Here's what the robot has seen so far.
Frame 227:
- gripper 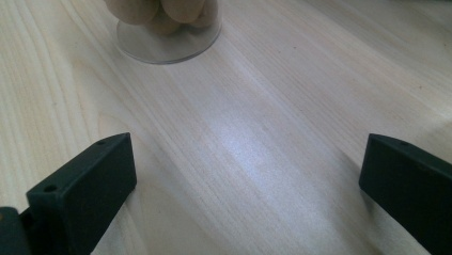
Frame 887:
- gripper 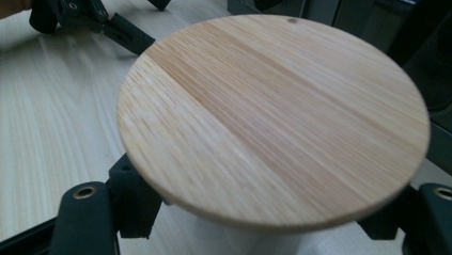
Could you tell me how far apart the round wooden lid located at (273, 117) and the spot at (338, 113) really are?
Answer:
Around 0.018 metres.
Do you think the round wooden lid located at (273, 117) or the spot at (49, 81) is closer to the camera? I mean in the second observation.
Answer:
The round wooden lid located at (273, 117) is the nearer one.
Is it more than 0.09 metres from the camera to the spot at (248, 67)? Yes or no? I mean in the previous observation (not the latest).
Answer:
Yes
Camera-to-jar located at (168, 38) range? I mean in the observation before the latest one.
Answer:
0.174 metres from the camera.
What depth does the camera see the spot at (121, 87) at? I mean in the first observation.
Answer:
About 0.154 metres from the camera.
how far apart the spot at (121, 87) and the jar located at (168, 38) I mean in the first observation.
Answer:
Somewhere around 0.052 metres.
